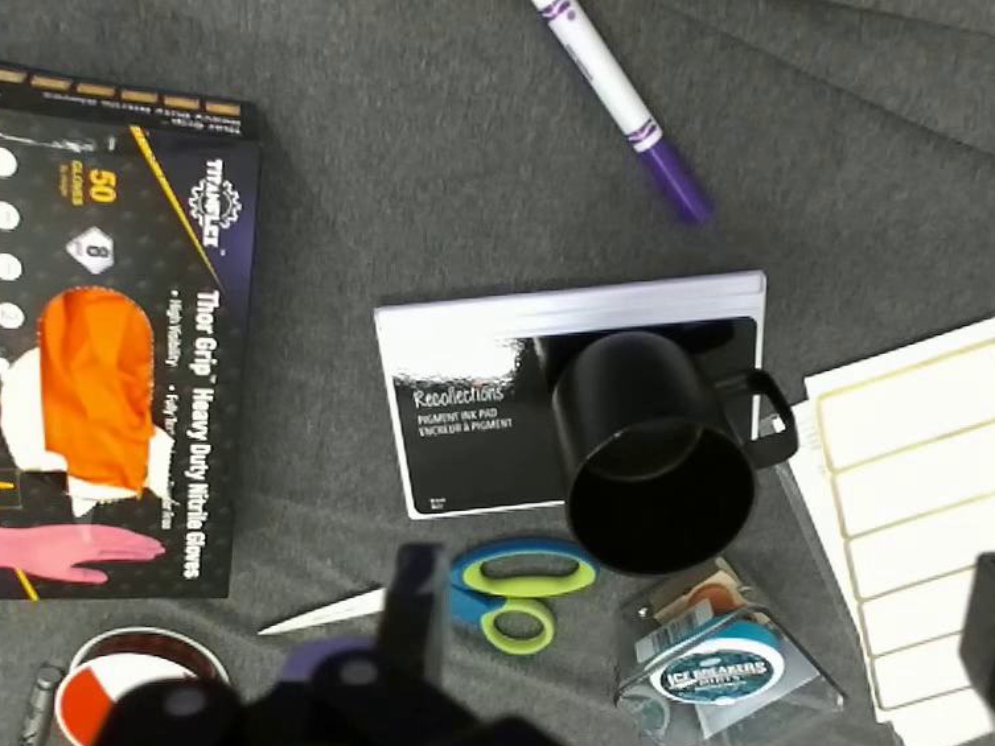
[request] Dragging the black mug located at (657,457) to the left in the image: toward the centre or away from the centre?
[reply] toward the centre
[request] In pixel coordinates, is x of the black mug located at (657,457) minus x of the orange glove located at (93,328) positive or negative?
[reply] positive
